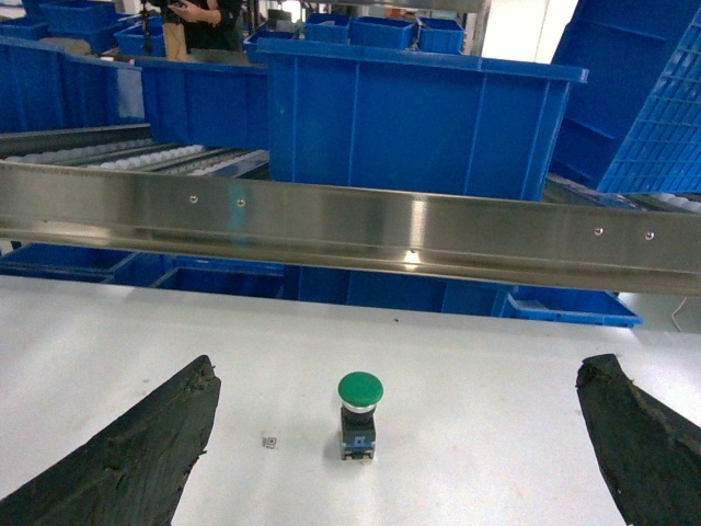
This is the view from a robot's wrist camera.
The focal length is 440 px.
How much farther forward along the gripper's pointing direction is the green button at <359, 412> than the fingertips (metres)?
0.181
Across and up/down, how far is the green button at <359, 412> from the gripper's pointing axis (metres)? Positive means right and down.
(-0.010, 0.217)
